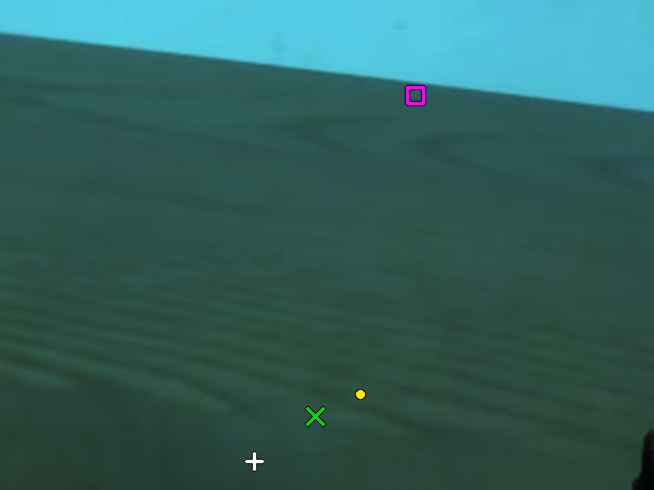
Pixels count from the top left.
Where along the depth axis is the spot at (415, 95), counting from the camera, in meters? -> 0.597 m
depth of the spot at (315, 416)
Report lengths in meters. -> 0.328 m
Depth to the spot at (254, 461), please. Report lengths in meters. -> 0.306 m
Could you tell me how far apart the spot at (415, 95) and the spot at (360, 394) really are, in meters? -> 0.314 m
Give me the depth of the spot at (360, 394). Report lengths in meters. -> 0.341 m
